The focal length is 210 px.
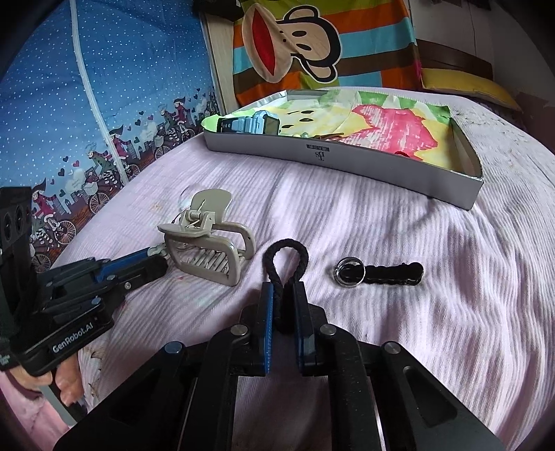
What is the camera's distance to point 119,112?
1.849 feet

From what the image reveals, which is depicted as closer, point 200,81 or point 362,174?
point 362,174

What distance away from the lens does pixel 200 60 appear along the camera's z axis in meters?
0.82

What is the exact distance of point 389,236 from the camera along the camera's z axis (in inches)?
5.58

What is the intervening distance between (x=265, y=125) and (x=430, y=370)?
26.7 cm

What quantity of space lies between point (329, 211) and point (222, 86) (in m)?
1.40

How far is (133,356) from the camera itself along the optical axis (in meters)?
0.09

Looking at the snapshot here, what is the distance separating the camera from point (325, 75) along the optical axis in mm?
1083

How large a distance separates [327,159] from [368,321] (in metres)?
0.15

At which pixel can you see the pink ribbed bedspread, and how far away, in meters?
[398,226], 0.145 meters

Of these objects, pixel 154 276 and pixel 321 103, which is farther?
pixel 321 103

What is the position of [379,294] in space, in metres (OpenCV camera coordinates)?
(0.061, 0.036, 0.116)

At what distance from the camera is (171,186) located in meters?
0.22

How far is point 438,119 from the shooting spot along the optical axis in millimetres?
246

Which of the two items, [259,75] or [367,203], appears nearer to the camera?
[367,203]

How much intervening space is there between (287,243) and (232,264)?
46mm

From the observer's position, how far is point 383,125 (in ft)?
0.90

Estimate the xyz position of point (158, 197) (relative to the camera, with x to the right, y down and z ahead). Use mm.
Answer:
(-134, -41, 209)
